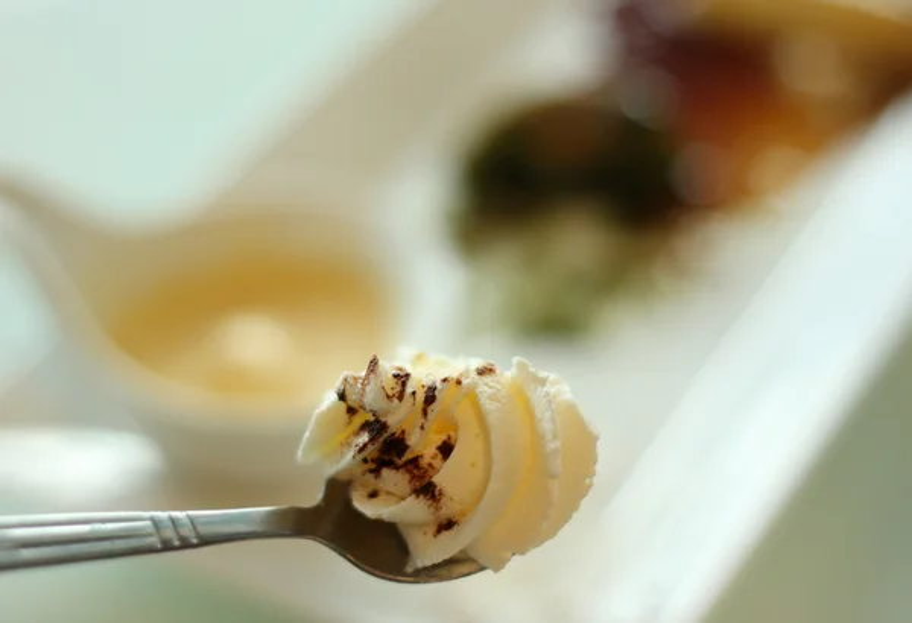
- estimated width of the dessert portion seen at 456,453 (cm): 4
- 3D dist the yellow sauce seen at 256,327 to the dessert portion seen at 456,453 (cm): 12
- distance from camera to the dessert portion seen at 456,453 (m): 0.23
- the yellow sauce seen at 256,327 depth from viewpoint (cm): 34
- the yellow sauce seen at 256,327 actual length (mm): 56
